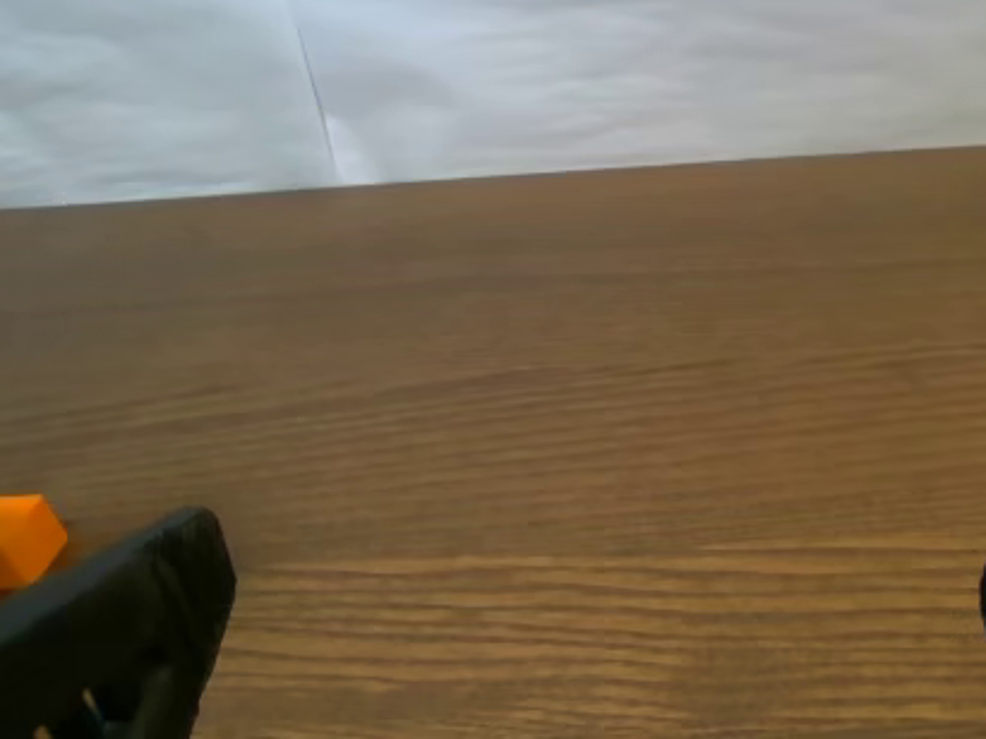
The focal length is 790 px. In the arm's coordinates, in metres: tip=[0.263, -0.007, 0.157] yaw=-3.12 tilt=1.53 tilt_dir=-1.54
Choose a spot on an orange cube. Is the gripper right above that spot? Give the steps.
Orange cube: pixel (3, 541)
Where the gripper would land: below the image
Offset right in the image ≈ -0.251 m
Offset up in the image ≈ 0.143 m
Image right, in the arm's axes = (cos(yaw), sin(yaw)) = (cos(-3.12), sin(-3.12)) = (-1.000, -0.022)
Image up, in the arm's axes = (-sin(yaw), cos(yaw)) = (0.022, -1.000)
Move = offset right × image right + offset up × image up = -0.251 × (-1.000, -0.022) + 0.143 × (0.022, -1.000) = (0.254, -0.137) m
New position = tip + move = (0.263, -0.007) + (0.254, -0.137) = (0.517, -0.144) m
Distance to move = √(0.254² + (-0.137)²) = 0.289 m
Lined up (within 0.02 m)? 0.289 ≥ 0.02, so no
